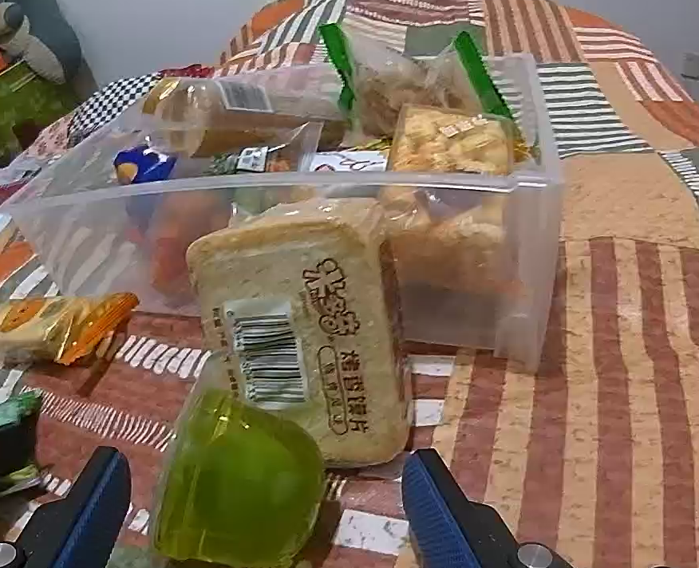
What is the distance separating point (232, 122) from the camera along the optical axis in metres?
0.199

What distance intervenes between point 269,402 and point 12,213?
176 millimetres

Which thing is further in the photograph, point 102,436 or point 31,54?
point 31,54

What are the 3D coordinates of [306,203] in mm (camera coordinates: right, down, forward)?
(-12, -23, 140)

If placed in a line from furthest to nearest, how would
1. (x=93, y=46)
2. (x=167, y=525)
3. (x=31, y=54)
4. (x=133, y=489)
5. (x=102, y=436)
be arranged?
(x=93, y=46) > (x=31, y=54) > (x=102, y=436) > (x=133, y=489) > (x=167, y=525)

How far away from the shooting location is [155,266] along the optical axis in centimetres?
20.1

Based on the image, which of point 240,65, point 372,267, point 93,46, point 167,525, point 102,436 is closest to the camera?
point 167,525

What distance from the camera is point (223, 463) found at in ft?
0.346

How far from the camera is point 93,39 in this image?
145.6 centimetres

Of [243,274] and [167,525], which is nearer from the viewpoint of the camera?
[167,525]

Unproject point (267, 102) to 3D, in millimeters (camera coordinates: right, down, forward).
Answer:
(-35, -85, 216)

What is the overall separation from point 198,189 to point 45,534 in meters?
0.124

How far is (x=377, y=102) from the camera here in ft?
0.803

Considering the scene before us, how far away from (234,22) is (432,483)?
1653 mm

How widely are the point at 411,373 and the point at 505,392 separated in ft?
0.117

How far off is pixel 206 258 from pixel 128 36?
1.737m

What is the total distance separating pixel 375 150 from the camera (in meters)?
0.239

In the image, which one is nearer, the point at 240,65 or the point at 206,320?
the point at 206,320

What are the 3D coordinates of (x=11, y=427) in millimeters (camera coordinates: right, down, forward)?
(-120, 50, 141)

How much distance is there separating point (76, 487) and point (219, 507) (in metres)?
0.035

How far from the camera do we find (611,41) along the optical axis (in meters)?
0.512

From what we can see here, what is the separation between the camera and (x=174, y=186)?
0.168 meters

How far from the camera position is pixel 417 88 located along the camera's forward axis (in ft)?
0.740
